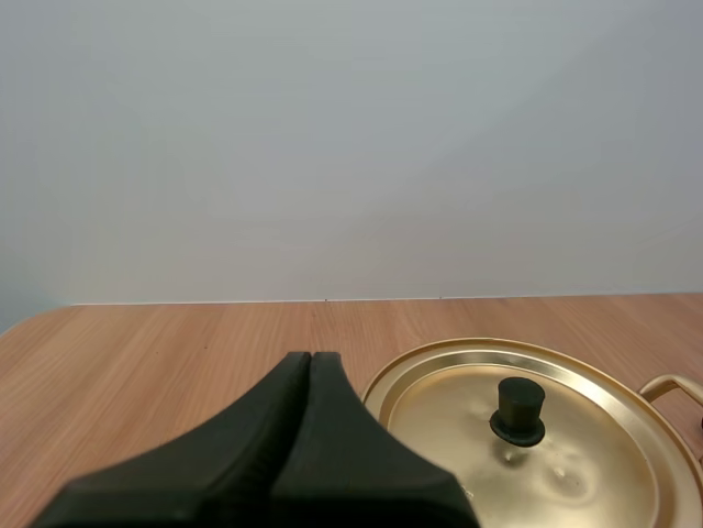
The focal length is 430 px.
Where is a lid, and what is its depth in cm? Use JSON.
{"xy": [547, 442], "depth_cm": 21.4}
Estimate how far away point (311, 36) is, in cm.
39.4
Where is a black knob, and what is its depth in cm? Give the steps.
Location: (516, 422)
Endpoints: (517, 377), (517, 444)
Size in pixels = 444 − 377 = 67 px
True size ≈ 3.3 cm
Distance from the camera = focal length × true size ÷ size in pixels = 430 × 3.3 ÷ 67 = 21.2 cm
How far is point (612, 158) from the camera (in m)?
0.456
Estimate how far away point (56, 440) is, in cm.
31.2
